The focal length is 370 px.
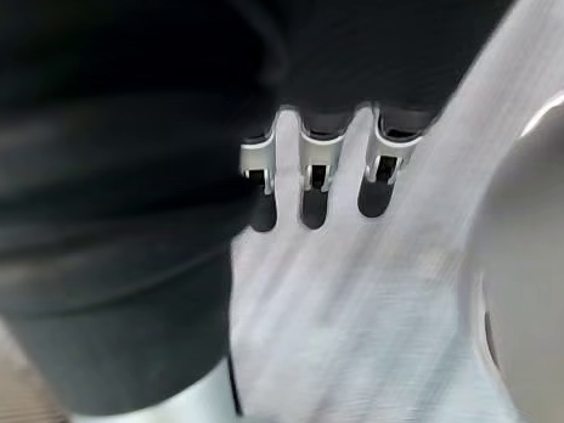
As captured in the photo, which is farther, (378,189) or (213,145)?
(378,189)

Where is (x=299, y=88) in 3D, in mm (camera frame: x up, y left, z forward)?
(20, -3, 64)

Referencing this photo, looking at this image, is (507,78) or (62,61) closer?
(62,61)

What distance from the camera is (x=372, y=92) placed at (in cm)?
7.6

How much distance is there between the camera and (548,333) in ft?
0.562

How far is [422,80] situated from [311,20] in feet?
0.112

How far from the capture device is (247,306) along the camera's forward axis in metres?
0.695

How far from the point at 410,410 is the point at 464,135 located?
444 mm

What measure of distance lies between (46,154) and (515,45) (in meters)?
0.755

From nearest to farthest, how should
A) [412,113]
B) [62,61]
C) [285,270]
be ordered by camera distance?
[62,61], [412,113], [285,270]

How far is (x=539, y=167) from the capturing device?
0.617ft

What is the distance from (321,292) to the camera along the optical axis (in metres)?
0.641

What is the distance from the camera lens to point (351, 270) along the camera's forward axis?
2.059 feet

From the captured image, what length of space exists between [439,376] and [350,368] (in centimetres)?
13.6

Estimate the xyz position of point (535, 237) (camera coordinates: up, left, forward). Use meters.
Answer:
(-0.013, -0.127, 0.182)

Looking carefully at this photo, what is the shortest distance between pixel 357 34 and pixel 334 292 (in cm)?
60.2

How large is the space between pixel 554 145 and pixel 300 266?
20.28 inches

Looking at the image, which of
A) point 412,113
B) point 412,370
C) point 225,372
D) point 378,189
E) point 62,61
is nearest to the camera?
point 62,61

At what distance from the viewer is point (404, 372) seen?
547mm

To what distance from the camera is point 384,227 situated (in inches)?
24.55

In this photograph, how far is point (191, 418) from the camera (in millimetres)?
62

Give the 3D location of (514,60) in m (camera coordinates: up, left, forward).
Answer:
(0.243, -0.376, 0.615)
